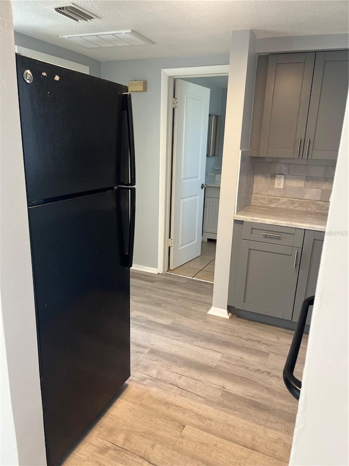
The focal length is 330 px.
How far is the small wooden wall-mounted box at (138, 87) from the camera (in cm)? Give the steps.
Endpoints: (127, 86), (146, 86)
True span ≈ 20.0 cm
Apparent span = 146 − 127 = 19 px
Distance from the camera = focal length × true span / apparent span = 330 × 20.0 / 19 = 347.4 cm
